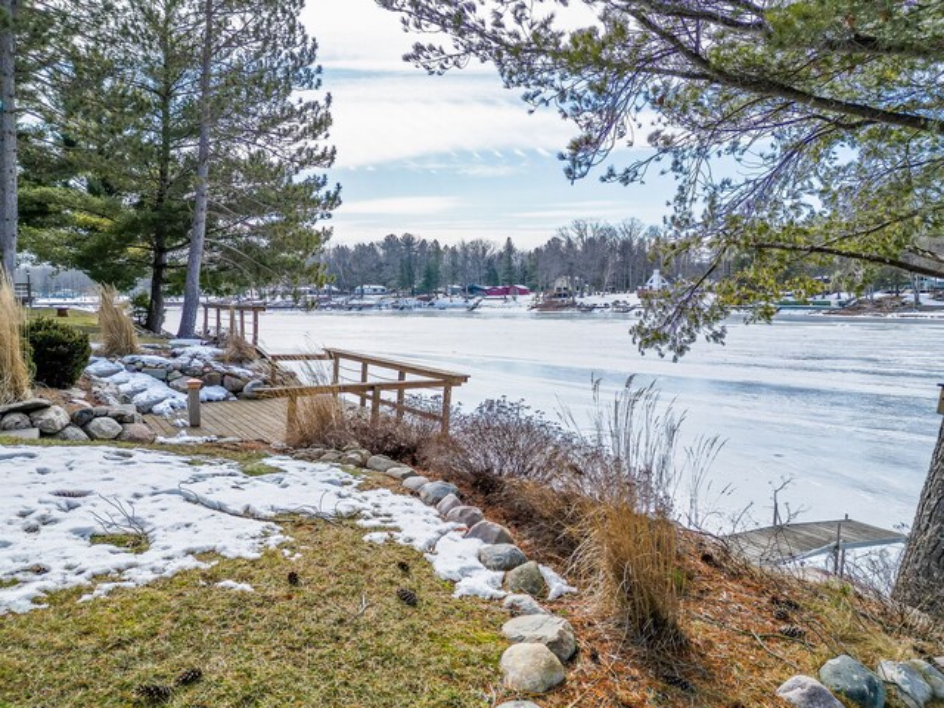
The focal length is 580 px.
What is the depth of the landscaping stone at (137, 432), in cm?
541.2
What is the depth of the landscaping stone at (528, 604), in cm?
233.8
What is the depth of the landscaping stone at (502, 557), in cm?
272.9
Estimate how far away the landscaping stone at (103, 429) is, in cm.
520.7
